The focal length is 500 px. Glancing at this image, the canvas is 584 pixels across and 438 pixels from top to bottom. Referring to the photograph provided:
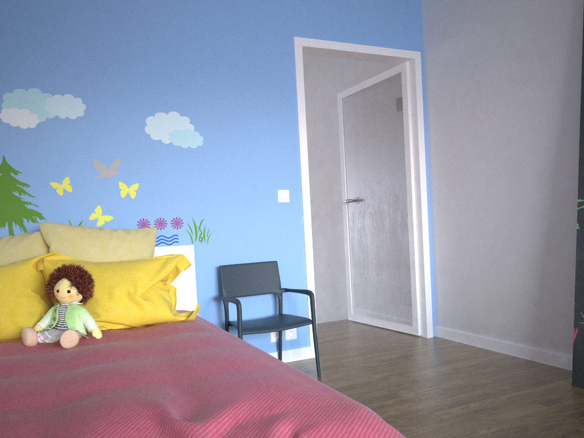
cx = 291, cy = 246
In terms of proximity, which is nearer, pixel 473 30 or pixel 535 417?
pixel 535 417

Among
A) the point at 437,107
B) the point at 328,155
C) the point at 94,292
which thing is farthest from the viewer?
the point at 328,155

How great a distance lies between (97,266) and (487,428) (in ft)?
5.94

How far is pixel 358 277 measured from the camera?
449 centimetres

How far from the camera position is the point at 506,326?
3.21 m

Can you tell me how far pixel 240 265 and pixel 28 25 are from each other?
174cm

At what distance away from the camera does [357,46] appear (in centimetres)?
351

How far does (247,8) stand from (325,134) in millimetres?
2133

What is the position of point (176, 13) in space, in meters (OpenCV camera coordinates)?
(-0.69, -1.39, 3.00)

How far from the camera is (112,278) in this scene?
2.21m

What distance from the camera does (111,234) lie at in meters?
2.60

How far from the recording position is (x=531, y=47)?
292 centimetres

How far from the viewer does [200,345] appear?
6.01 ft

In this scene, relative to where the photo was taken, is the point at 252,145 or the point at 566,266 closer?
the point at 566,266

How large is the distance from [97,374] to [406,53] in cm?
317

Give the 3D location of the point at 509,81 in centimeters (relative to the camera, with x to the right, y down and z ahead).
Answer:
(132, -101, 308)

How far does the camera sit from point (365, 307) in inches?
174

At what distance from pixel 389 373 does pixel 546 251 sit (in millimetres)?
1152

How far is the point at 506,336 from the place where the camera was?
3.22m

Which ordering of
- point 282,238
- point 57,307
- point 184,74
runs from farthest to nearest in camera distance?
point 282,238 → point 184,74 → point 57,307

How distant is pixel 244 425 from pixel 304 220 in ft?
7.60

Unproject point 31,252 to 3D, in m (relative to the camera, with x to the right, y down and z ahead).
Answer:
(-1.25, 0.03, 2.43)
